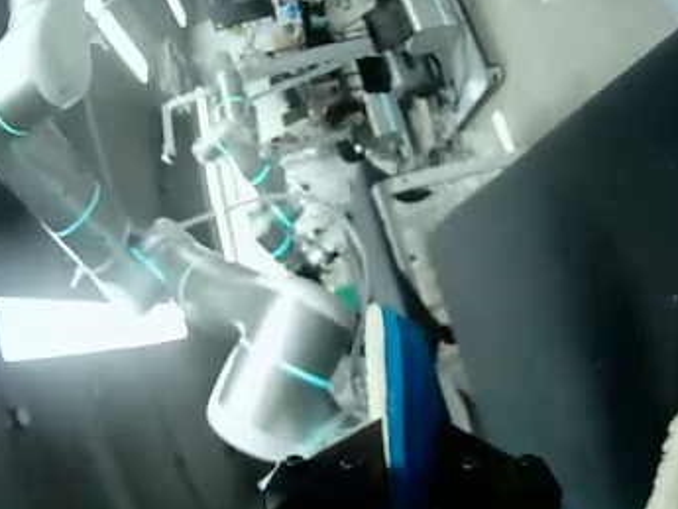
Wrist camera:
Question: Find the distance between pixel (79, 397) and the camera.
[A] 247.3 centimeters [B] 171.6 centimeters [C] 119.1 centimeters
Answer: A

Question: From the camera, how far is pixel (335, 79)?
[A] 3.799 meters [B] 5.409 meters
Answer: A

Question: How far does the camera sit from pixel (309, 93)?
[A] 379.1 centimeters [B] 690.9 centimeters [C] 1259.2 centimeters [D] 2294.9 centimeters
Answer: A

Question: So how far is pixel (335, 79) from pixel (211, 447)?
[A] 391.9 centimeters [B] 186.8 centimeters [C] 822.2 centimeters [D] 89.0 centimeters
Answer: A

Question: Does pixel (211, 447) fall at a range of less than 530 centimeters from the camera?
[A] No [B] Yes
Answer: B

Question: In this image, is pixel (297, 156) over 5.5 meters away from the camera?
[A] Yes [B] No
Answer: B

